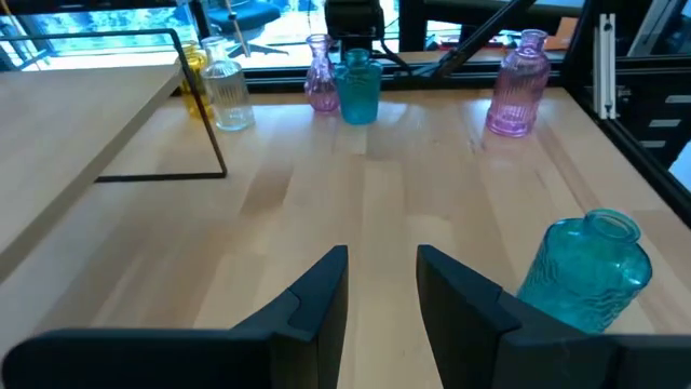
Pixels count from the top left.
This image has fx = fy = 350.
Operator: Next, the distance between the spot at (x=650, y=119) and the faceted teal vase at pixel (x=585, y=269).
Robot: 54.1 centimetres
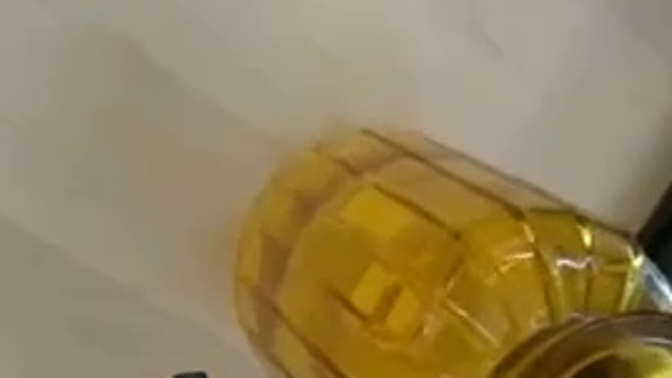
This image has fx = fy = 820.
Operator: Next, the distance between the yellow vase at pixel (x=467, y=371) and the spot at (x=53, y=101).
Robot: 11.5 centimetres
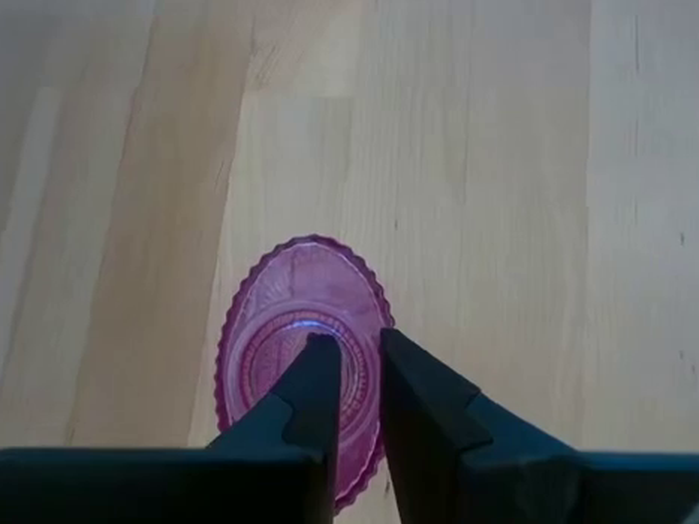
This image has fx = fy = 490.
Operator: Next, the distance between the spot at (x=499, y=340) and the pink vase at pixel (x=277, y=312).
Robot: 10.1 centimetres
